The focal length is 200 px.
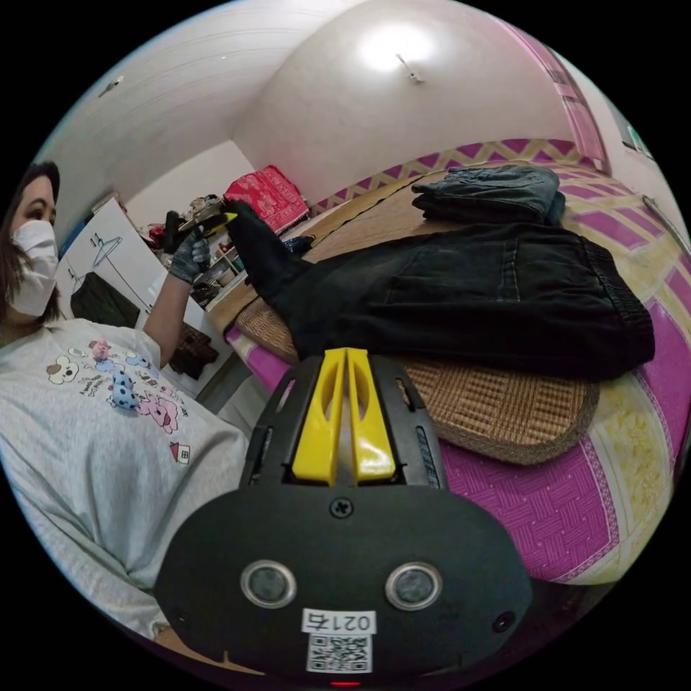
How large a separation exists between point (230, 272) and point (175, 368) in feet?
5.199

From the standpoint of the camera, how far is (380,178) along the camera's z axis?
182.4 cm

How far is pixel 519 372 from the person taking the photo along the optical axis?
0.542ft

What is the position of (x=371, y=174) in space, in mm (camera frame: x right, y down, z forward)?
(270, -2036, 1836)

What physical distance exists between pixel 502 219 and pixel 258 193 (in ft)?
10.853

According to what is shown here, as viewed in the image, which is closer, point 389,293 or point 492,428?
point 492,428

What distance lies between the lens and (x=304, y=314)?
42.9cm

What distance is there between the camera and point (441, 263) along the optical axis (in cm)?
31.0

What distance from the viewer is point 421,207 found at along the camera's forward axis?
0.512 meters

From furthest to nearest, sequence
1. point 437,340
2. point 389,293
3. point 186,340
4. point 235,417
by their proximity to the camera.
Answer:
1. point 186,340
2. point 235,417
3. point 389,293
4. point 437,340

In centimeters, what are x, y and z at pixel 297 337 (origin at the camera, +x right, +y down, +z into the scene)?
(-9.7, -2.4, 38.0)

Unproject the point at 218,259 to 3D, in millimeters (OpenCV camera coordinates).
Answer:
(-1944, -1362, 2521)

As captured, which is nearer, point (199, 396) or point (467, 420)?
point (467, 420)

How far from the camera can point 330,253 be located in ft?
2.424

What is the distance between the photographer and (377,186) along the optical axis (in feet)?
6.369

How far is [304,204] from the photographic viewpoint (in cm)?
267.5

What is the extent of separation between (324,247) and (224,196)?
282.1cm

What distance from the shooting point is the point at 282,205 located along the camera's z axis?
8.279 ft

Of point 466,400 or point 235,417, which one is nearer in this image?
point 466,400

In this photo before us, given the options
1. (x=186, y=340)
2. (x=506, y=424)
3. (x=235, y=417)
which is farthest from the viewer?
(x=186, y=340)

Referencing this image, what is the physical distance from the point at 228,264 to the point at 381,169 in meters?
2.518

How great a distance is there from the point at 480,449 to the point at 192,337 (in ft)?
9.419

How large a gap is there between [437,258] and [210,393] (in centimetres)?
298.1
